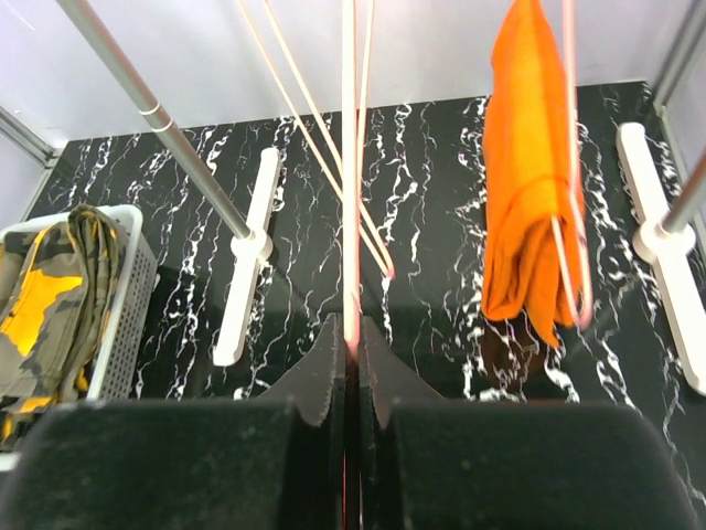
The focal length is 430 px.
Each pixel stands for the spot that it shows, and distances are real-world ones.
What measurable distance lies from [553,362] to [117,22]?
789mm

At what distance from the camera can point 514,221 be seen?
12.87 inches

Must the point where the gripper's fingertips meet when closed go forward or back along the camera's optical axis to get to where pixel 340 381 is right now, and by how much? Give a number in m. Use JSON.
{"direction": "back", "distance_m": 0.060}

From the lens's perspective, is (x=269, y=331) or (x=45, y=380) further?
(x=269, y=331)

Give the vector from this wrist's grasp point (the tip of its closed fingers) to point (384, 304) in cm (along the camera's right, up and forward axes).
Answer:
(3.8, -2.6, 42.7)

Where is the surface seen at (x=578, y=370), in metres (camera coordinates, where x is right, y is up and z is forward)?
(0.250, -0.113, 0.484)

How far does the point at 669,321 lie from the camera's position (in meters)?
0.485

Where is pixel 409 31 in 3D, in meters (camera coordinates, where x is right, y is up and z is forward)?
(0.077, 0.351, 0.631)

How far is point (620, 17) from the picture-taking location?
1.918 feet

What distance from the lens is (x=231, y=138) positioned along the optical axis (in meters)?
0.804

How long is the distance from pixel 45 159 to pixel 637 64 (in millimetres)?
1145

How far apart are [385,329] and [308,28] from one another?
1.504 feet

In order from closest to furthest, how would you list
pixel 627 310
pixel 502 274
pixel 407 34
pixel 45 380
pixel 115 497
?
pixel 115 497, pixel 502 274, pixel 45 380, pixel 627 310, pixel 407 34

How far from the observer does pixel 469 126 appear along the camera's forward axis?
691mm

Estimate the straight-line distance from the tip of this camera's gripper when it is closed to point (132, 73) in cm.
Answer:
37.8

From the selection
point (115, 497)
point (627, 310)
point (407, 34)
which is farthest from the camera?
point (407, 34)

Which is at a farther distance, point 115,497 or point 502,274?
point 502,274

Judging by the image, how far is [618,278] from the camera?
0.522m

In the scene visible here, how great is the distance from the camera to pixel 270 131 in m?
0.788

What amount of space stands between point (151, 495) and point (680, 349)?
57.2 cm

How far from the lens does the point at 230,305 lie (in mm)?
601

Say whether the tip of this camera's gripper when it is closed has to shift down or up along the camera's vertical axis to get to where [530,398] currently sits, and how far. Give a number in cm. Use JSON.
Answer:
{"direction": "down", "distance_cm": 12.4}

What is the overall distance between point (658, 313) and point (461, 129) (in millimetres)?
383

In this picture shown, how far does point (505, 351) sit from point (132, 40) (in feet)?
2.402

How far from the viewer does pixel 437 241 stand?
604mm

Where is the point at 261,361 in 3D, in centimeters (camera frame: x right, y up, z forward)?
(-12.7, -12.2, 57.4)

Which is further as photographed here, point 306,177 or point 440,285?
point 306,177
